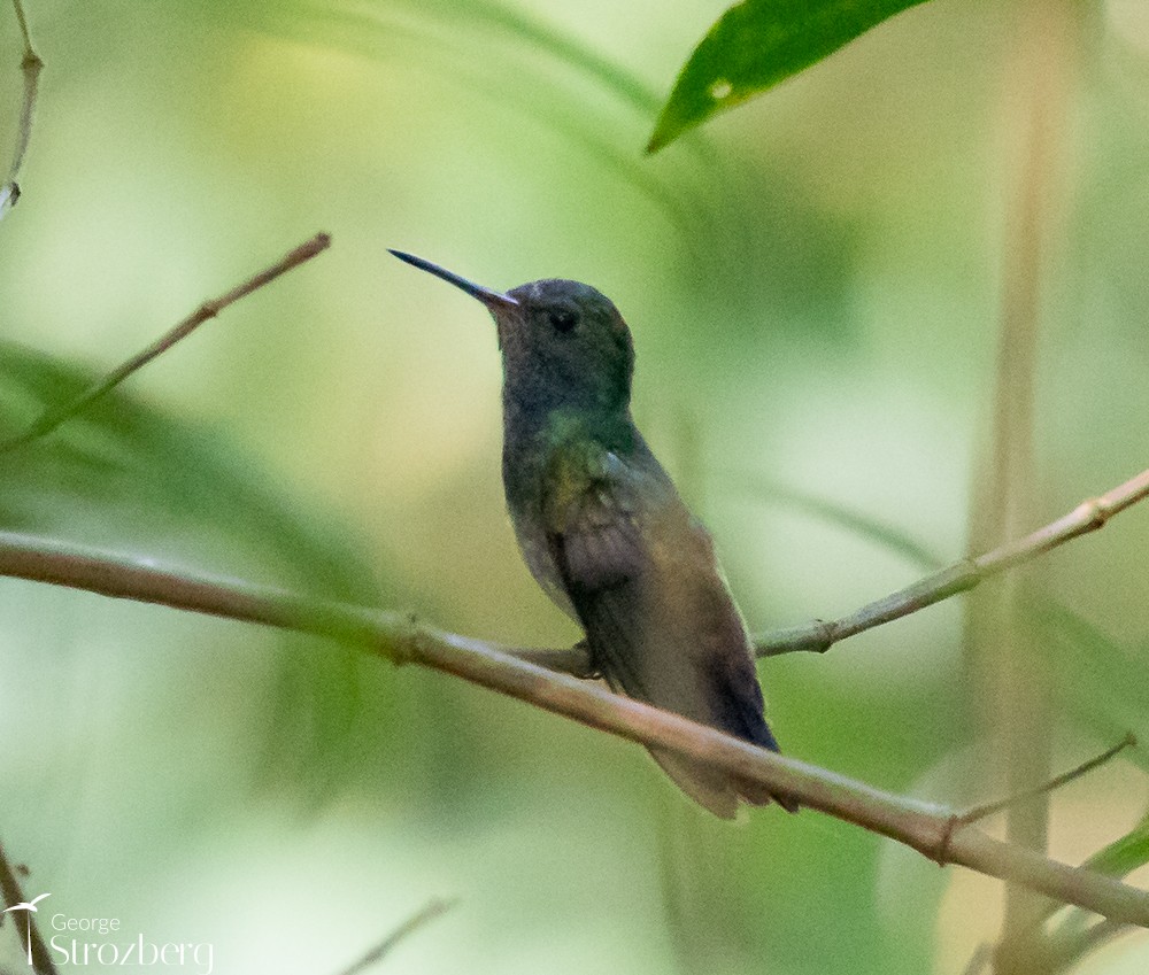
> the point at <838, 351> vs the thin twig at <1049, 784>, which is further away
point at <838, 351>
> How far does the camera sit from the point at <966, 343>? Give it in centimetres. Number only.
27.9
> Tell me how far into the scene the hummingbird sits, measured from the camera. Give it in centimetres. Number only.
27.3
